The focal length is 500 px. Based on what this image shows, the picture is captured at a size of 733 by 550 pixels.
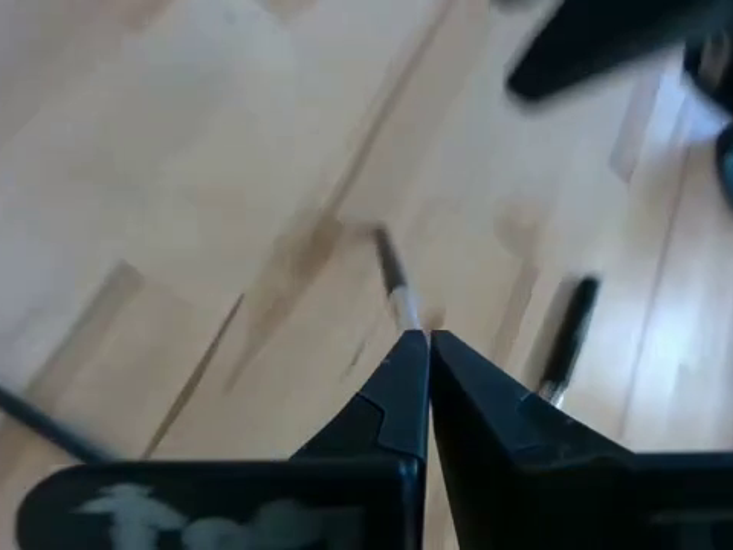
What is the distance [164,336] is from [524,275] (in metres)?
0.182

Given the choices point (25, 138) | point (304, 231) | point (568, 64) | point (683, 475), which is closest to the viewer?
point (683, 475)

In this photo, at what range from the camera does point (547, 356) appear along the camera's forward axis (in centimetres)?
26.6

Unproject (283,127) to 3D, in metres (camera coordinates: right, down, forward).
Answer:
(-0.036, -0.065, 0.220)

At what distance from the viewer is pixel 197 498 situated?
34mm

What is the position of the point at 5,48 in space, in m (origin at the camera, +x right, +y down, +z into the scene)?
(-0.127, -0.080, 0.179)

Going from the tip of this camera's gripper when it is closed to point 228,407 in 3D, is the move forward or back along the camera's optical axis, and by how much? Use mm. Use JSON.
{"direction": "forward", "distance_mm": 86}

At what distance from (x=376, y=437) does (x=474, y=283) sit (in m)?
0.199

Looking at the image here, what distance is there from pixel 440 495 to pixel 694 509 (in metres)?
0.212

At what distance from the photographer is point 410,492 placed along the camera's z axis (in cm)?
3.5

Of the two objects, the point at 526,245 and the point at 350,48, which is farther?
the point at 526,245

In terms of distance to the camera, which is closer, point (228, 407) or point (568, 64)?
point (568, 64)

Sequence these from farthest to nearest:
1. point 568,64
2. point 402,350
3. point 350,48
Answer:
point 350,48 → point 568,64 → point 402,350

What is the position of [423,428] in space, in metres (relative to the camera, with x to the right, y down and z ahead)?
(0.008, 0.020, 0.065)

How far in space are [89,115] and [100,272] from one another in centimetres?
5.9

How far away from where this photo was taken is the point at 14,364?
16.8 cm

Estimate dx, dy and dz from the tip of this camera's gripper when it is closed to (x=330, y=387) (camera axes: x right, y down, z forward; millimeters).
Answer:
(-30, 30, 104)

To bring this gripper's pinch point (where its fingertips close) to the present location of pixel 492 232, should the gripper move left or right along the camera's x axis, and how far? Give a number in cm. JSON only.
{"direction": "right", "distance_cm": 5.2}

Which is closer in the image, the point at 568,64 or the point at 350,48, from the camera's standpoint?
the point at 568,64

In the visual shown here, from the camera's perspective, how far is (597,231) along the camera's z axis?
300 millimetres

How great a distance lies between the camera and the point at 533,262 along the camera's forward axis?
27.3cm

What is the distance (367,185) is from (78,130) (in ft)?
0.384

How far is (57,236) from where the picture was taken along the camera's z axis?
0.583ft

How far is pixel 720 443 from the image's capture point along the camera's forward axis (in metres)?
0.324

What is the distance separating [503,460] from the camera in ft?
0.201

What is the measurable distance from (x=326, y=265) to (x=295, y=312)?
2.5 cm

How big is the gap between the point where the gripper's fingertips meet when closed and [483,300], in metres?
0.152
